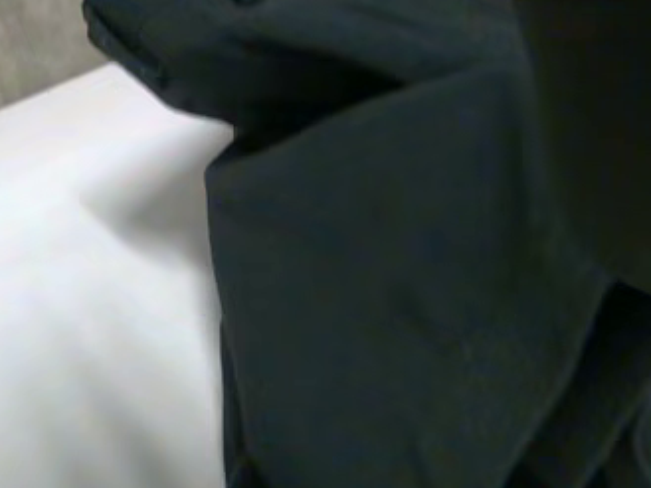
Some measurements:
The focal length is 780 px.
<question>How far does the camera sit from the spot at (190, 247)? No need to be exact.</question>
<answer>Approx. 423 millimetres.</answer>
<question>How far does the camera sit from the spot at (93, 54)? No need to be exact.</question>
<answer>Approx. 713 millimetres.</answer>
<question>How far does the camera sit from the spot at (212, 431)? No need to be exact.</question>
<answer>Approx. 320 millimetres.</answer>
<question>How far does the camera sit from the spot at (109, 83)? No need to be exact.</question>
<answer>Approx. 674 millimetres.</answer>
